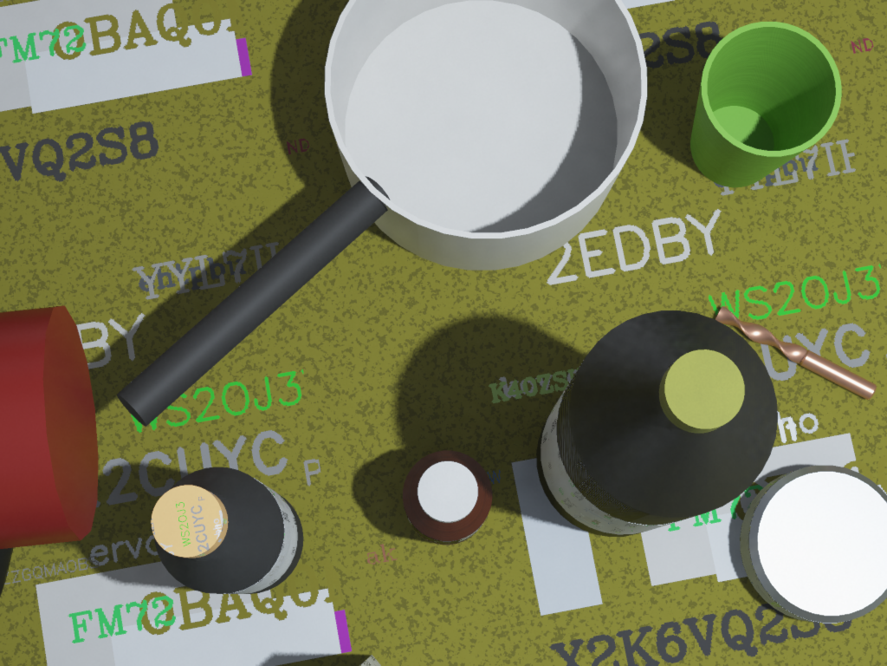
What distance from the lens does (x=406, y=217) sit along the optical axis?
0.834 meters

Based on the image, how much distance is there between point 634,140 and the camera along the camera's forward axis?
0.841m

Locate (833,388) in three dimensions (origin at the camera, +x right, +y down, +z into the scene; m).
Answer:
(0.222, 0.032, 0.916)

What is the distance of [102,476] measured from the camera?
0.906 metres

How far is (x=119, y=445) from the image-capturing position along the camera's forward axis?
2.983 ft

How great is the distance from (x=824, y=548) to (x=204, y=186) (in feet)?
1.326

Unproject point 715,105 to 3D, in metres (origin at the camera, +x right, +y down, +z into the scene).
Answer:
(0.157, -0.131, 0.929)

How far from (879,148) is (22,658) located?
568mm

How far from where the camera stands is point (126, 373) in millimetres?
916

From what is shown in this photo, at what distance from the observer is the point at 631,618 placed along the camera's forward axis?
0.895m

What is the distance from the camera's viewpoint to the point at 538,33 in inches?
37.22

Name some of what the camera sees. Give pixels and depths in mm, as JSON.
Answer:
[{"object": "can", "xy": [818, 544], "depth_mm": 867}, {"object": "pot", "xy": [447, 149], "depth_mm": 934}]

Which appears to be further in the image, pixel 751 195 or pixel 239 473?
pixel 751 195

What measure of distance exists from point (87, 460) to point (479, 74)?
0.352 metres

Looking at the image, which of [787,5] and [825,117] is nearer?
[825,117]

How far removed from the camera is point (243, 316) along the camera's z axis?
2.653ft

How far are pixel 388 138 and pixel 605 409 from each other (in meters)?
0.329

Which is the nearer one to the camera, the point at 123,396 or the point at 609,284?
the point at 123,396
